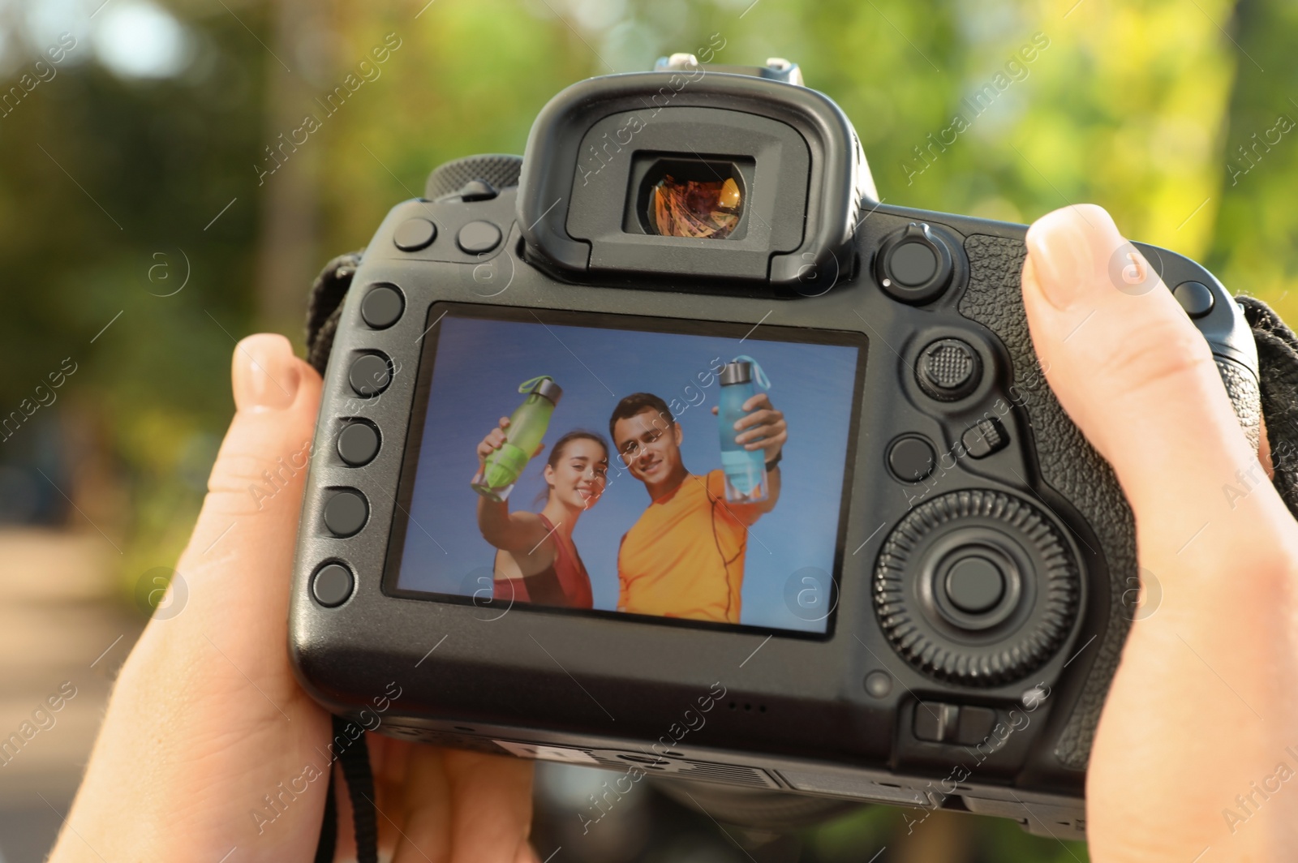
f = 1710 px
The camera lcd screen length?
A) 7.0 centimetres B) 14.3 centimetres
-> A) 7.0 centimetres
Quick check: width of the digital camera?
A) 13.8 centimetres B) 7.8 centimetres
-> A) 13.8 centimetres
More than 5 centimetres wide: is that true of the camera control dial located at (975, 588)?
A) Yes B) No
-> B) No
